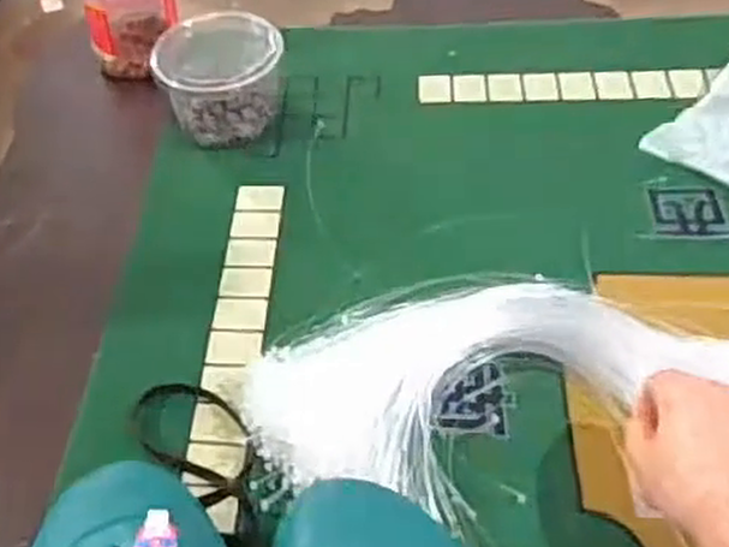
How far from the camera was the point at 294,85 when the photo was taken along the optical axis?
86.2cm

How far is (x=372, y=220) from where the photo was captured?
2.475 ft

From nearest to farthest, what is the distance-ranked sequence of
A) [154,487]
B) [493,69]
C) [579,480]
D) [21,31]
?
[154,487], [579,480], [493,69], [21,31]

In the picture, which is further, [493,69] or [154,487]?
[493,69]

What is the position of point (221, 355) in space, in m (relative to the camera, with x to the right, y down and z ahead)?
(-0.103, 0.058, 0.675)

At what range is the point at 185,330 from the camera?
0.687 metres

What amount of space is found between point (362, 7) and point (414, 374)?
0.510 metres

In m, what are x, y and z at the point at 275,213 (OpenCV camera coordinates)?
(-0.073, -0.049, 0.765)

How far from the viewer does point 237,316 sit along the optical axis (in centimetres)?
69.7

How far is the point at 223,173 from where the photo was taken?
2.608 feet

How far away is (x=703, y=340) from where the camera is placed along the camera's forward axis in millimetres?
657

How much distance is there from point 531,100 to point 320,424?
40.4cm

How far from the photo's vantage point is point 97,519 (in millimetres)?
493

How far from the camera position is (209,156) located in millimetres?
806

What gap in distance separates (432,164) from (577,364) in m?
0.240

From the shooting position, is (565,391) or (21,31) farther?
(21,31)

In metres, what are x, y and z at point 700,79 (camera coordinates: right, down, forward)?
(0.285, -0.168, 0.841)

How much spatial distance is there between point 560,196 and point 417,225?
11.8cm

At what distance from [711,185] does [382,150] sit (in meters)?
0.256

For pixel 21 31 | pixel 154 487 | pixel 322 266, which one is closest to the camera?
pixel 154 487

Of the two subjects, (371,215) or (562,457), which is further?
(371,215)

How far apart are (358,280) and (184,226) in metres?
0.155

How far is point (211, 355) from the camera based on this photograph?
0.673 m
